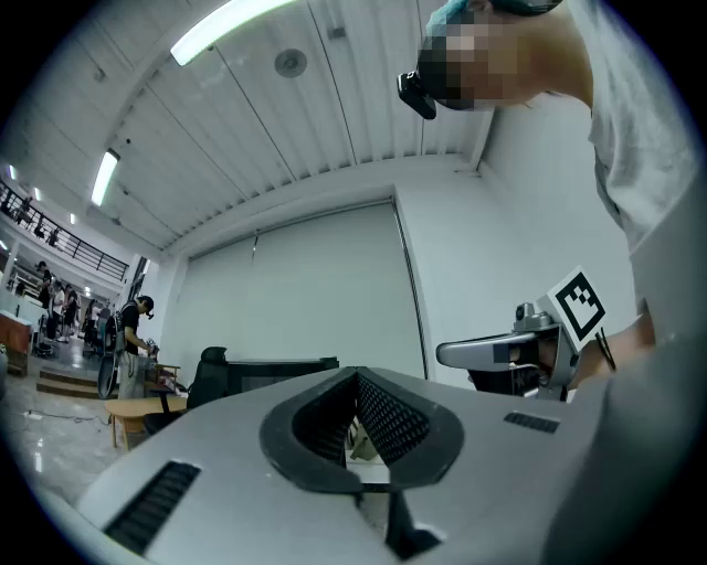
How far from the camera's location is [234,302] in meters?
1.70

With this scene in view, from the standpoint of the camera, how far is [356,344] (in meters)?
1.30

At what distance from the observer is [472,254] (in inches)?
45.52

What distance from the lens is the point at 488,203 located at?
1279 mm

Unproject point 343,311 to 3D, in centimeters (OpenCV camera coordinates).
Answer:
(-8.4, 23.7, 141.1)

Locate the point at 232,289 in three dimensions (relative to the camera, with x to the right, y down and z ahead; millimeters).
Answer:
(-1459, 67, 1777)

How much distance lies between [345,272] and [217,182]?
1.92 m

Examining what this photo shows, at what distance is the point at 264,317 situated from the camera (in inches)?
61.19

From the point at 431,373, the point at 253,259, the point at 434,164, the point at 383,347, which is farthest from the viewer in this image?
the point at 253,259

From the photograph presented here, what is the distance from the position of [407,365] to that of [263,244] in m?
2.02

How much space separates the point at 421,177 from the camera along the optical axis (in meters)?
1.52

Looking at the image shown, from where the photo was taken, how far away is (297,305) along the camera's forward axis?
1521 millimetres

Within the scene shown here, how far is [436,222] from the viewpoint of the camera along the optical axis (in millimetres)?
1306

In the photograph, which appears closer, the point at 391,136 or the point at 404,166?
the point at 391,136

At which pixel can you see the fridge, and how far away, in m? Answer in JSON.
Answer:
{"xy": [284, 365], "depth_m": 0.513}

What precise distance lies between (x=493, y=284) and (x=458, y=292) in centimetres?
31.0

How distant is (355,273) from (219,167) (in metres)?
1.94
